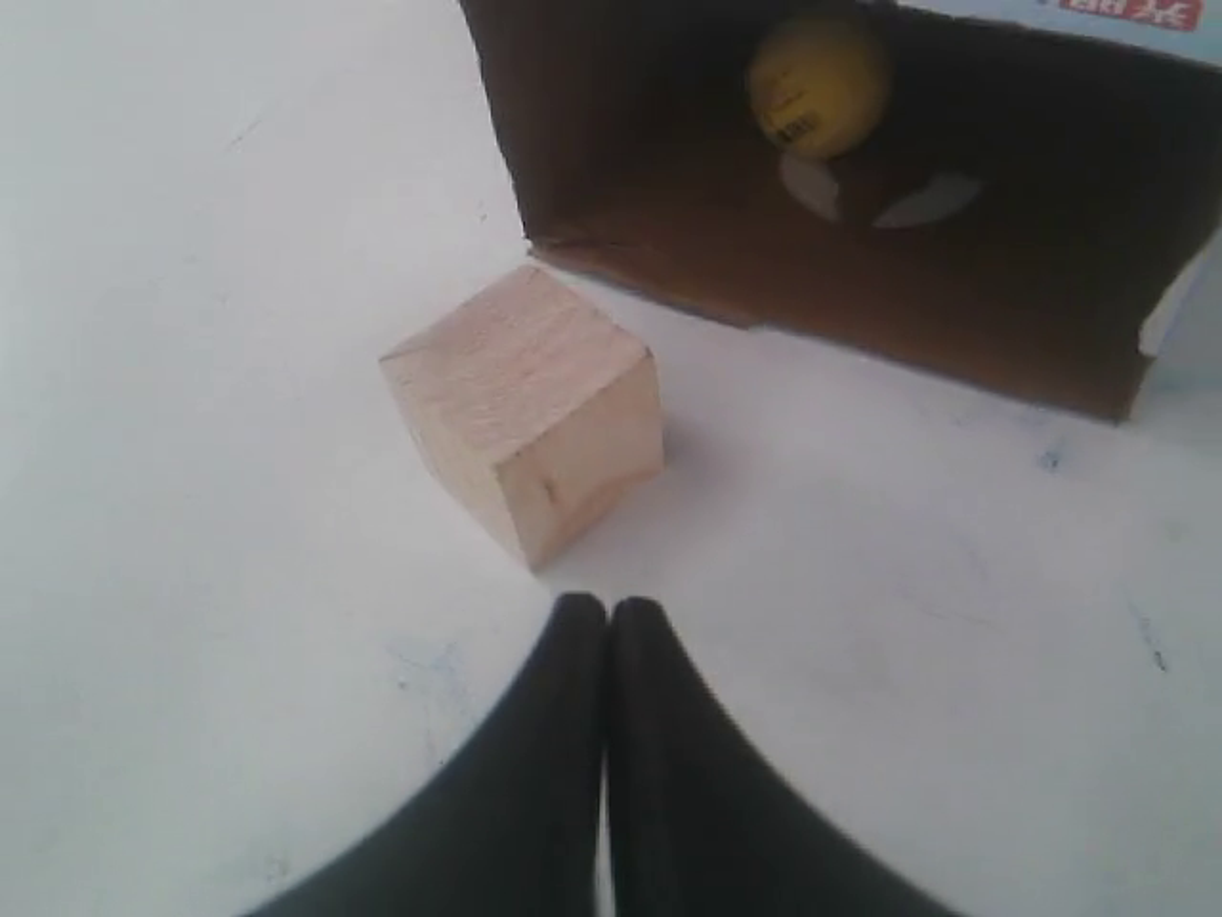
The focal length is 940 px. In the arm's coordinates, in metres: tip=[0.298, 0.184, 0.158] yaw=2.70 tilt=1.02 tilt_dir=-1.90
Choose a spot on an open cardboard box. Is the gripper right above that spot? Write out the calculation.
Open cardboard box: pixel (993, 289)
Going straight down, the gripper lands at: (699, 913)
Offset right in the picture ≈ 0.122 m
Offset up in the picture ≈ 0.210 m
Picture right, in the arm's axes = (cos(yaw), sin(yaw)) = (cos(2.70), sin(2.70)) = (-0.904, 0.427)
Picture up, in the arm's axes = (-sin(yaw), cos(yaw)) = (-0.427, -0.904)
Move = offset right · picture right + offset up · picture up = 0.122 · (-0.904, 0.427) + 0.210 · (-0.427, -0.904) = (-0.200, -0.138) m
Goal = tip + move = (0.298, 0.184) + (-0.200, -0.138) = (0.098, 0.046) m
Length of the move = √((-0.200)² + (-0.138)²) = 0.243 m
Lined up (within 0.02 m)? 0.243 ≥ 0.02, so no
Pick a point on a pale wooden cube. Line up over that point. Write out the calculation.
Pale wooden cube: pixel (524, 407)
Going straight down, the gripper lands at: (699, 913)
Offset right in the picture ≈ -0.040 m
Offset up in the picture ≈ 0.120 m
Picture right, in the arm's axes = (cos(yaw), sin(yaw)) = (cos(2.70), sin(2.70)) = (-0.904, 0.427)
Picture up, in the arm's axes = (-sin(yaw), cos(yaw)) = (-0.427, -0.904)
Move = offset right · picture right + offset up · picture up = -0.040 · (-0.904, 0.427) + 0.120 · (-0.427, -0.904) = (-0.015, -0.126) m
Goal = tip + move = (0.298, 0.184) + (-0.015, -0.126) = (0.283, 0.058) m
Length of the move = √((-0.015)² + (-0.126)²) = 0.127 m
Lined up already (within 0.02 m)? 0.127 ≥ 0.02, so no
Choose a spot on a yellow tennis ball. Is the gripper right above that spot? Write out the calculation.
Yellow tennis ball: pixel (818, 85)
Going straight down, the gripper lands at: (699, 913)
Offset right in the picture ≈ 0.068 m
Offset up in the picture ≈ 0.306 m
Picture right, in the arm's axes = (cos(yaw), sin(yaw)) = (cos(2.70), sin(2.70)) = (-0.904, 0.427)
Picture up, in the arm's axes = (-sin(yaw), cos(yaw)) = (-0.427, -0.904)
Move = offset right · picture right + offset up · picture up = 0.068 · (-0.904, 0.427) + 0.306 · (-0.427, -0.904) = (-0.192, -0.248) m
Goal = tip + move = (0.298, 0.184) + (-0.192, -0.248) = (0.106, -0.064) m
Length of the move = √((-0.192)² + (-0.248)²) = 0.314 m
Lined up (within 0.02 m)? 0.314 ≥ 0.02, so no
